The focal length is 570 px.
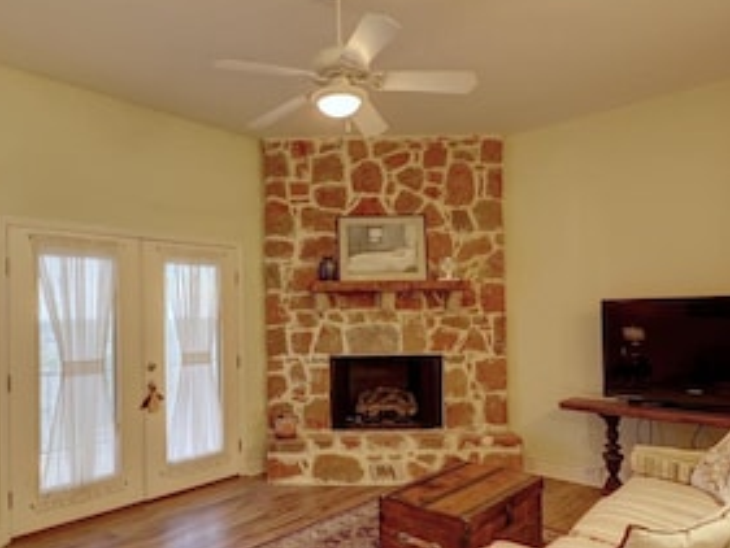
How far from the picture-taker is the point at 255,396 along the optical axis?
15.6ft

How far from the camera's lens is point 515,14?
10.3 ft

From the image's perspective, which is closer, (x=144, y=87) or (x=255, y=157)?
(x=144, y=87)

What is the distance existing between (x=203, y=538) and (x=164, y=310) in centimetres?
167

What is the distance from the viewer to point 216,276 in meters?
4.53

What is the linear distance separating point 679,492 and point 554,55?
99.0 inches

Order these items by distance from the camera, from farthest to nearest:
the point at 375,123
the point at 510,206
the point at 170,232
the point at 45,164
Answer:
the point at 510,206 → the point at 170,232 → the point at 45,164 → the point at 375,123

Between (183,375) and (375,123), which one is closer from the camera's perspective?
(375,123)

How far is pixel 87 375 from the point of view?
11.9 ft

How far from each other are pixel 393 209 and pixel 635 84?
1.89m

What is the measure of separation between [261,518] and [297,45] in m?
2.94

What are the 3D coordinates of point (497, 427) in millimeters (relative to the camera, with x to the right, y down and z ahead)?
(1021, 1292, 4809)

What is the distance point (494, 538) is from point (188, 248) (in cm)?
294

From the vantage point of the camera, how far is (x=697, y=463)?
322cm

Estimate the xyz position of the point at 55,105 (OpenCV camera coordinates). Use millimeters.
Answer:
(-2028, -1071, 3533)

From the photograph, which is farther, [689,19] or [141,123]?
[141,123]

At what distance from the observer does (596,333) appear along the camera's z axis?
4.71 m

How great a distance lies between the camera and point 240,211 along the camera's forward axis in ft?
15.5

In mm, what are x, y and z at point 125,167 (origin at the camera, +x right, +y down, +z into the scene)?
(-1740, -737, 3924)

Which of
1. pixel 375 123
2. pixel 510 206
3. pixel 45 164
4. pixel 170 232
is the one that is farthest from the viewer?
pixel 510 206

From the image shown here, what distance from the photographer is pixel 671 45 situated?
3.66 meters

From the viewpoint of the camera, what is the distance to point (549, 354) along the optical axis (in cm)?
490

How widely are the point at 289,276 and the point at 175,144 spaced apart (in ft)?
4.62
